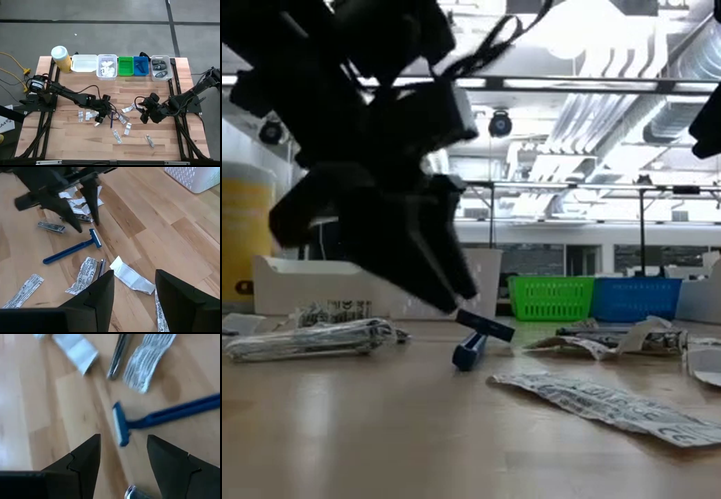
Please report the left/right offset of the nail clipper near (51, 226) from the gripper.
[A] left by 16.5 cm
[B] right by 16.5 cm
A
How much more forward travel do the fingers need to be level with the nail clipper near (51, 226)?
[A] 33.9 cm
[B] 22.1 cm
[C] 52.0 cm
B
